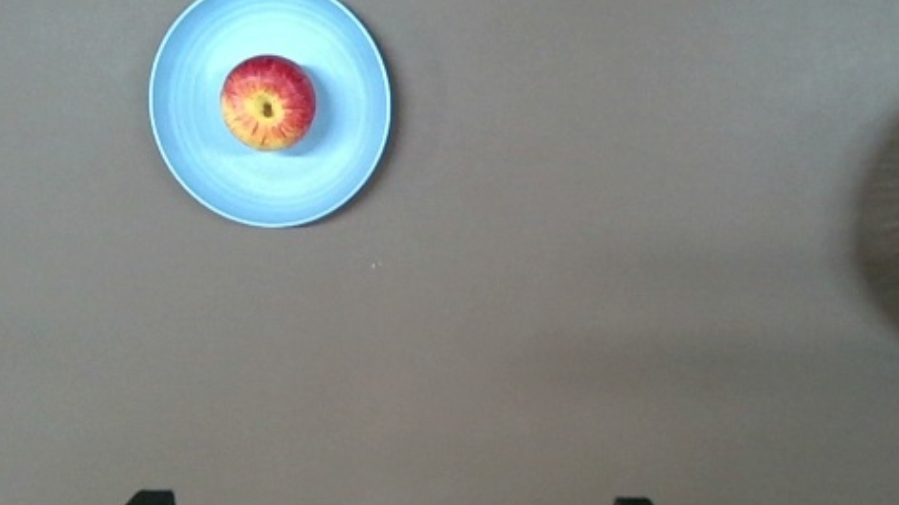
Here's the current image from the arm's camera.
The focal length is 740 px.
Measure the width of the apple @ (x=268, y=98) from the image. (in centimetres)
7.0 cm
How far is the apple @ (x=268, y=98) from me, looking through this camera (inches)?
22.1 in from the camera.
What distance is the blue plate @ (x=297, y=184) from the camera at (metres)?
Somewhere near 0.627 m.
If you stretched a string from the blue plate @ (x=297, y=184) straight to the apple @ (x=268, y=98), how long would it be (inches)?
Looks like 3.5 in.
